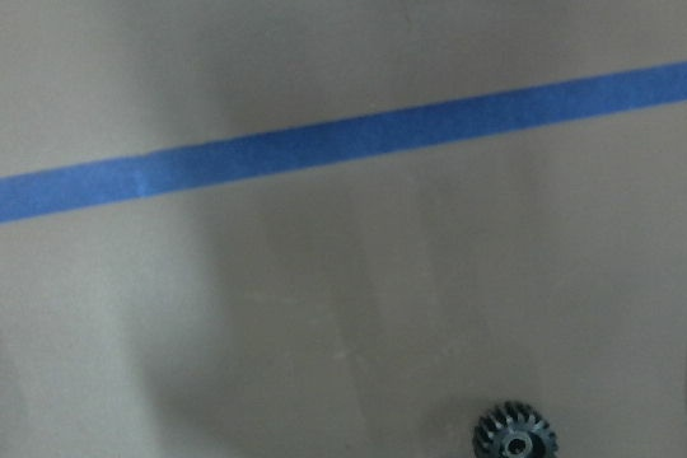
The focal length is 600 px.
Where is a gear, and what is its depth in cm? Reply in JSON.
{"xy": [513, 438], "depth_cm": 17.2}
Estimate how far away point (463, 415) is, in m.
0.177
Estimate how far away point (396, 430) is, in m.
0.175
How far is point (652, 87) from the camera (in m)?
0.162
